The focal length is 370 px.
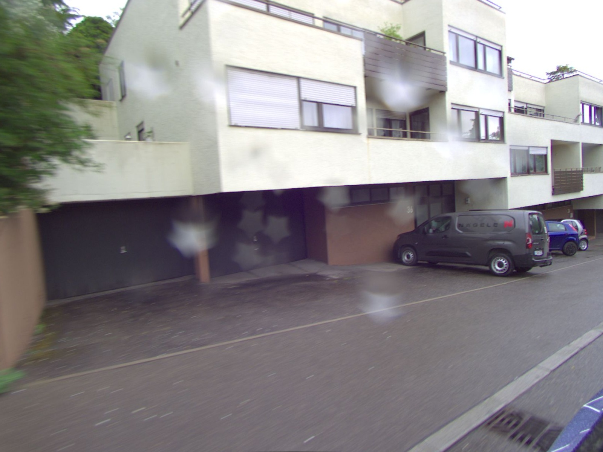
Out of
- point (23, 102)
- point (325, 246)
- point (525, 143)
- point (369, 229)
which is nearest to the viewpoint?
point (23, 102)

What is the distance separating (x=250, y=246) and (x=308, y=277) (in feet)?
7.81

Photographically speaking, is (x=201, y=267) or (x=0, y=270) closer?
(x=0, y=270)

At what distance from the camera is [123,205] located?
9.51 metres

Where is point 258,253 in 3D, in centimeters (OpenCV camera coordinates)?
(-136, 84, 1186)

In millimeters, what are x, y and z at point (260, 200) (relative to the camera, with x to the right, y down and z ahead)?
(-1297, -783, 11924)

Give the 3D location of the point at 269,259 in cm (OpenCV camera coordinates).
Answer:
(-104, 103, 1206)

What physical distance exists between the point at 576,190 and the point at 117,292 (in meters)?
22.6

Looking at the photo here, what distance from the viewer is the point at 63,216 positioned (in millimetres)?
8726

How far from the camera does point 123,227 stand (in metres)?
9.51

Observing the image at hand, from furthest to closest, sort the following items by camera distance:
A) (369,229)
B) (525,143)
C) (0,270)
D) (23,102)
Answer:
(525,143)
(369,229)
(23,102)
(0,270)

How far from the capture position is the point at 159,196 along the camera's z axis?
899cm

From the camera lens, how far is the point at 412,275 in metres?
10.8

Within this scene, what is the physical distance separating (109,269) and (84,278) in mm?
595

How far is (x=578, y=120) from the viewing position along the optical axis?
20.9 meters

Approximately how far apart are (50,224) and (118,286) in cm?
208

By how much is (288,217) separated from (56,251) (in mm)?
6576

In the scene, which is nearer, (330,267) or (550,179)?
(330,267)

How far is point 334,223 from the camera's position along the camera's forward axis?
486 inches

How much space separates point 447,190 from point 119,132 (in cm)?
1470

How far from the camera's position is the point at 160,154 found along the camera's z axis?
354 inches

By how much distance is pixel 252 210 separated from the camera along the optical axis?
11.7 m

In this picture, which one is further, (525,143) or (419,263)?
(525,143)
